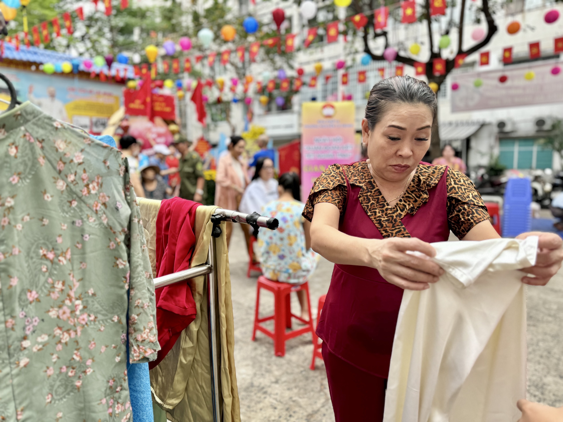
### Verify: width of the red plastic stool at (280, 313) > 0.63 meters?
No.

